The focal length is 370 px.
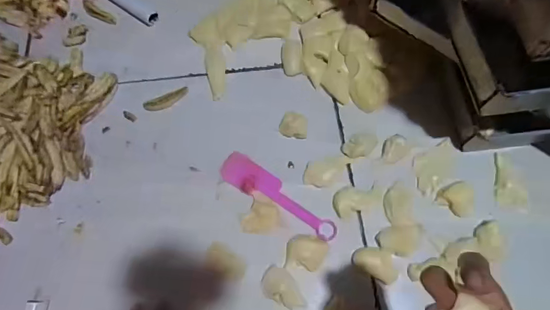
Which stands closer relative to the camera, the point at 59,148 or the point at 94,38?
the point at 59,148

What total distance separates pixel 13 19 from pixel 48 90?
0.191 metres

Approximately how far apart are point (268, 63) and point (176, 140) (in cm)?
19.5

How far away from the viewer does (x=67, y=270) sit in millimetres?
488

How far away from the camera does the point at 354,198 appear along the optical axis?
1.686 feet

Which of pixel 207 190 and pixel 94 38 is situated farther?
pixel 94 38

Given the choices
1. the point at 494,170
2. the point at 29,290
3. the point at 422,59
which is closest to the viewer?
the point at 29,290

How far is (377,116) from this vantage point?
1.867 ft

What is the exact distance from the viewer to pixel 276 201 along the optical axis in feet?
1.698

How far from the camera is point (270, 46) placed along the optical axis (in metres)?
0.621

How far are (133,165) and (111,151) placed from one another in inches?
1.60

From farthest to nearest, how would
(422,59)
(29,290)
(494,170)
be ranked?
(422,59), (494,170), (29,290)

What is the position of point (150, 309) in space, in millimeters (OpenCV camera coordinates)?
(-146, 181, 435)

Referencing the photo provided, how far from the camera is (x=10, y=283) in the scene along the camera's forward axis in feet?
1.579

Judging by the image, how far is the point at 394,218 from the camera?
0.511 m

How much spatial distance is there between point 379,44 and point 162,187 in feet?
1.378

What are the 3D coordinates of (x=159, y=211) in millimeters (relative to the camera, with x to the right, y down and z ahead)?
(-162, 79, 522)

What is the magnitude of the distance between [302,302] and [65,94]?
0.462 meters

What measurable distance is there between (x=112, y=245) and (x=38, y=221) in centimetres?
10.6

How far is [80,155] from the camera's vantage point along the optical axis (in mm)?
544

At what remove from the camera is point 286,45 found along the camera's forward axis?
620 mm

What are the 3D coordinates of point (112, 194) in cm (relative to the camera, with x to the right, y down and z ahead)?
(-23.2, 5.6, 53.0)

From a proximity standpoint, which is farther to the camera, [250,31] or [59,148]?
[250,31]
